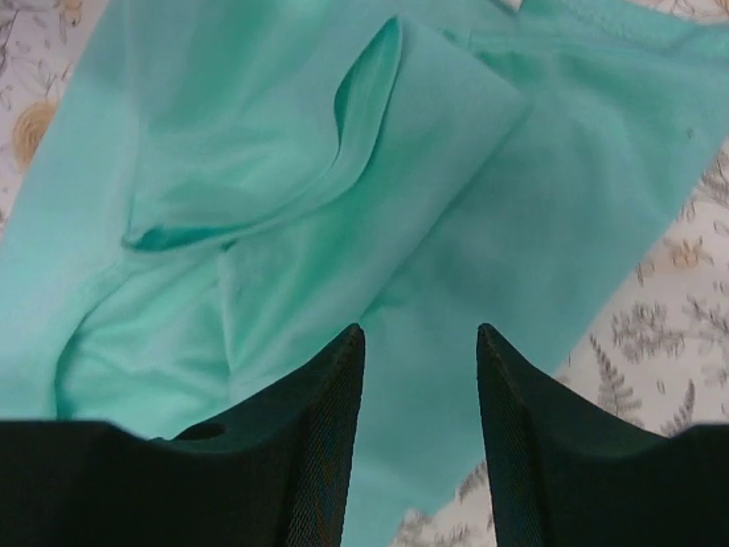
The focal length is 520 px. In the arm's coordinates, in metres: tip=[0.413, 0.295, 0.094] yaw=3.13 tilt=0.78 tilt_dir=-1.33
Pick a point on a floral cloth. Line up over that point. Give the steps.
Floral cloth: pixel (724, 327)
Where the gripper would land: (461, 292)
Error right in the picture ≈ 0.103 m
Error up in the picture ≈ -0.011 m
Picture right, in the arm's axes = (cos(yaw), sin(yaw)) = (cos(3.13), sin(3.13)) = (-1.000, 0.012)
Picture up, in the arm's axes = (-sin(yaw), cos(yaw)) = (-0.012, -1.000)
Move = error right × picture right + error up × picture up = 0.103 × (-1.000, 0.012) + (-0.011) × (-0.012, -1.000) = (-0.103, 0.012) m
Goal = tip + move = (0.413, 0.295) + (-0.103, 0.012) = (0.310, 0.307) m
Length of the move = √((-0.103)² + 0.012²) = 0.104 m
Lined up already (within 0.02 m)? 0.104 ≥ 0.02, so no
